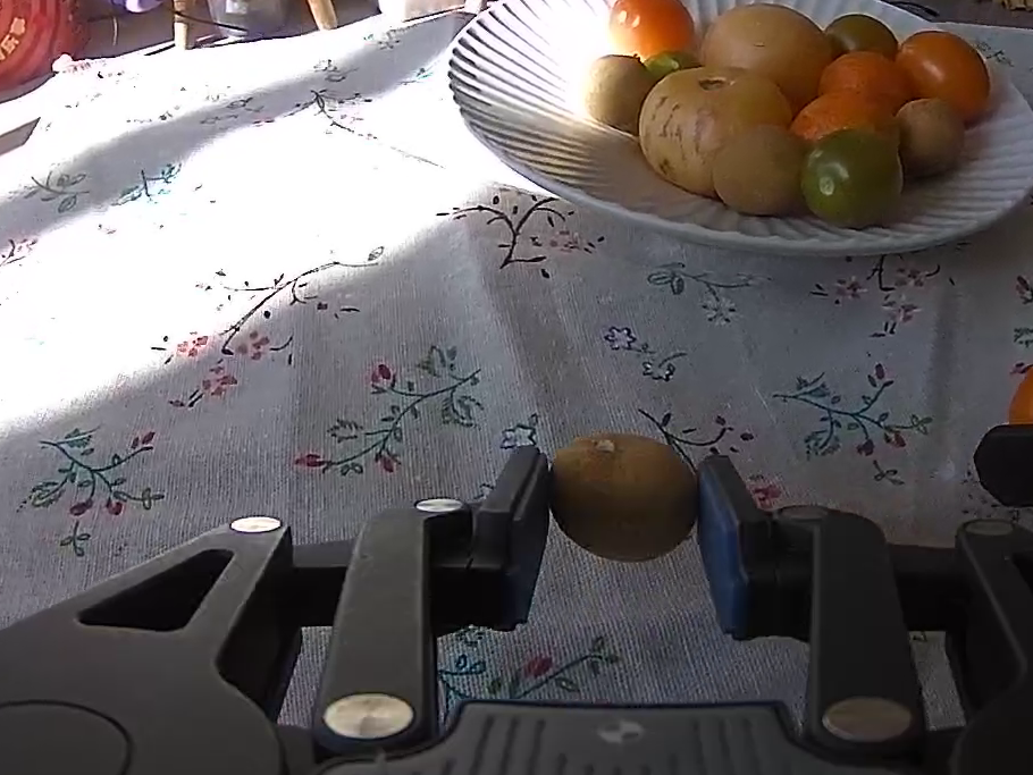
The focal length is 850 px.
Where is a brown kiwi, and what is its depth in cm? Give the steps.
Location: (626, 497)
Edges: (624, 432), (624, 562)
Size in the image = 562 − 432 = 130 px
True size ≈ 2.3 cm
Distance from the camera = focal length × true size ÷ size in the image = 850 × 2.3 ÷ 130 = 15.0 cm
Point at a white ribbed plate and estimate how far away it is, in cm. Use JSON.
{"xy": [521, 69], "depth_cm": 30.1}
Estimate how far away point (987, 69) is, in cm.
30.1
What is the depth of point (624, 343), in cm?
23.1
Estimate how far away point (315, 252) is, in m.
0.252
